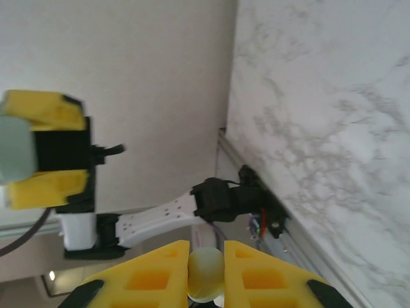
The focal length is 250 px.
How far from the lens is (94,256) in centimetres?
52.6

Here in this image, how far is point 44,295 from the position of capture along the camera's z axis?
3025mm

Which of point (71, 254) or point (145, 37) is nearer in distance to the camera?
point (71, 254)

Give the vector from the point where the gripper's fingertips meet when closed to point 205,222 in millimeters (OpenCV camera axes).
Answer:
(0, 103, 436)

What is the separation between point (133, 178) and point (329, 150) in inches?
24.11

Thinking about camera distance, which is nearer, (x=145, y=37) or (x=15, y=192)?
(x=15, y=192)

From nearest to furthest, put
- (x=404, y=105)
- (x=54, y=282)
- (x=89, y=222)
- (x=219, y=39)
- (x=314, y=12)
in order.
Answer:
(x=404, y=105) < (x=314, y=12) < (x=89, y=222) < (x=219, y=39) < (x=54, y=282)

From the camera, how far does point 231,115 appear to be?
71.8 centimetres

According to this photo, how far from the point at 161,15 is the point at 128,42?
0.107m

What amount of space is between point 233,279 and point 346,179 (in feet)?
1.052

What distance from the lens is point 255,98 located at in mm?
566

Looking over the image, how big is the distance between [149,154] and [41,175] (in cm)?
62.7

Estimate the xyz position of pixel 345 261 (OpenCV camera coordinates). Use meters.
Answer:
(0.192, 0.144, 0.344)

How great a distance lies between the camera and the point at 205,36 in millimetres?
683

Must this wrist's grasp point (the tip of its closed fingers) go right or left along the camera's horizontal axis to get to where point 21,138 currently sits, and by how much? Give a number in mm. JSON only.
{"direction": "left", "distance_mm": 103}

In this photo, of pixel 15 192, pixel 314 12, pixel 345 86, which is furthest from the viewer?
pixel 314 12

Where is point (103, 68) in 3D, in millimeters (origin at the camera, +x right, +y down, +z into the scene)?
(-260, -224, 642)

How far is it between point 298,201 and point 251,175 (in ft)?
0.534

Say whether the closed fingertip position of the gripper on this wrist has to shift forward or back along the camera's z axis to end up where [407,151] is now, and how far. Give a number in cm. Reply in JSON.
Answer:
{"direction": "forward", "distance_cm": 15.9}

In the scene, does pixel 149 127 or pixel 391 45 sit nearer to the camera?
pixel 391 45

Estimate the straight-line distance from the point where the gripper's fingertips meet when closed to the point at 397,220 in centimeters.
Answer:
27.1

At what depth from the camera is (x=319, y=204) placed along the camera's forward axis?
1.262 feet

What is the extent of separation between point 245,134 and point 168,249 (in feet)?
1.873

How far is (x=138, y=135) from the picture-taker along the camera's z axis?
2.457ft

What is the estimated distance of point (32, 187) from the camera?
16.1cm

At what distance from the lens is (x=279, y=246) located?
511 mm

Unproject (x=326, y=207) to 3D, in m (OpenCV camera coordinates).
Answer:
(0.179, 0.075, 0.371)
